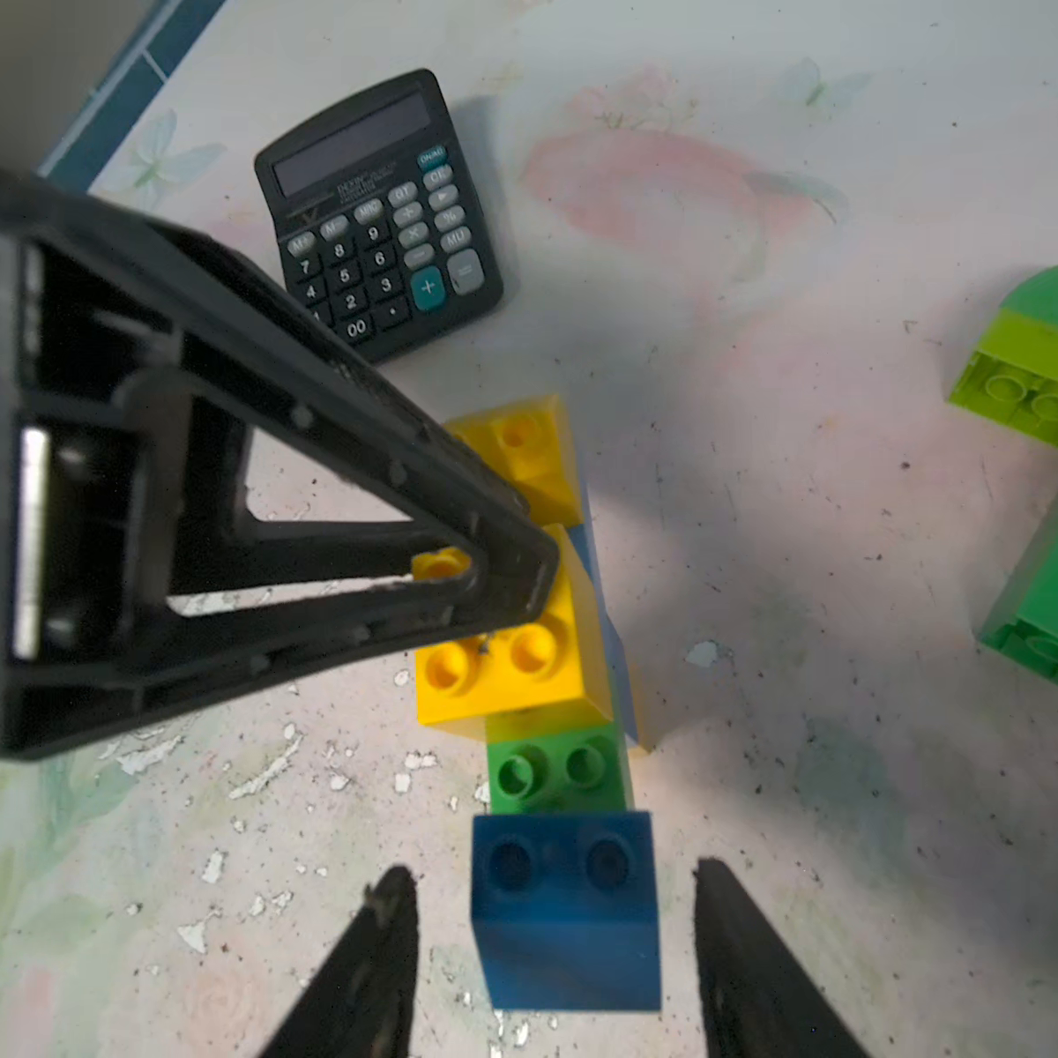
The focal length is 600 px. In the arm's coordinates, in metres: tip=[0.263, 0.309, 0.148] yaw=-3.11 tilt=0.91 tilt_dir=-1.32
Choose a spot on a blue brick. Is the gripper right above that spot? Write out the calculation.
Blue brick: pixel (562, 872)
Spot straight below the gripper: (550, 887)
Error right in the image: about 0.002 m
Error up in the image: about 0.002 m
Image right, in the arm's axes = (cos(yaw), sin(yaw)) = (cos(-3.11), sin(-3.11)) = (-1.000, -0.032)
Image up, in the arm's axes = (-sin(yaw), cos(yaw)) = (0.032, -1.000)
Move = error right * image right + error up * image up = 0.002 * (-1.000, -0.032) + 0.002 * (0.032, -1.000) = (-0.002, -0.002) m
Target = tip + move = (0.263, 0.309) + (-0.002, -0.002) = (0.261, 0.307) m
Length of the move = sqrt((-0.002)^2 + (-0.002)^2) = 0.003 m
Lined up (within 0.02 m)? 0.003 < 0.02, so yes
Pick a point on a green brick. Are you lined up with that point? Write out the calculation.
Green brick: pixel (557, 773)
Spot straight below the gripper: (550, 887)
Error right in the image: about -0.003 m
Error up in the image: about 0.018 m
Image right, in the arm's axes = (cos(yaw), sin(yaw)) = (cos(-3.11), sin(-3.11)) = (-1.000, -0.032)
Image up, in the arm's axes = (-sin(yaw), cos(yaw)) = (0.032, -1.000)
Move = error right * image right + error up * image up = -0.003 * (-1.000, -0.032) + 0.018 * (0.032, -1.000) = (0.004, -0.018) m
Target = tip + move = (0.263, 0.309) + (0.004, -0.018) = (0.267, 0.291) m
Length of the move = sqrt(0.004^2 + (-0.018)^2) = 0.018 m
Lined up (within 0.02 m)? 0.018 < 0.02, so yes
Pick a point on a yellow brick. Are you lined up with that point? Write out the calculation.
Yellow brick: pixel (522, 435)
Spot straight below the gripper: (550, 887)
Error right in the image: about -0.006 m
Error up in the image: about 0.085 m
Image right, in the arm's axes = (cos(yaw), sin(yaw)) = (cos(-3.11), sin(-3.11)) = (-1.000, -0.032)
Image up, in the arm's axes = (-sin(yaw), cos(yaw)) = (0.032, -1.000)
Move = error right * image right + error up * image up = -0.006 * (-1.000, -0.032) + 0.085 * (0.032, -1.000) = (0.009, -0.085) m
Target = tip + move = (0.263, 0.309) + (0.009, -0.085) = (0.272, 0.224) m
Length of the move = sqrt(0.009^2 + (-0.085)^2) = 0.085 m
Lined up (within 0.02 m)? 0.085 >= 0.02, so no
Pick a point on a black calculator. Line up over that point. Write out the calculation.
Black calculator: pixel (368, 192)
Spot straight below the gripper: (550, 887)
Error right in the image: about -0.136 m
Error up in the image: about 0.327 m
Image right, in the arm's axes = (cos(yaw), sin(yaw)) = (cos(-3.11), sin(-3.11)) = (-1.000, -0.032)
Image up, in the arm's axes = (-sin(yaw), cos(yaw)) = (0.032, -1.000)
Move = error right * image right + error up * image up = -0.136 * (-1.000, -0.032) + 0.327 * (0.032, -1.000) = (0.146, -0.323) m
Target = tip + move = (0.263, 0.309) + (0.146, -0.323) = (0.409, -0.014) m
Length of the move = sqrt(0.146^2 + (-0.323)^2) = 0.354 m
Lined up to begin with (within 0.02 m)? 0.354 >= 0.02, so no
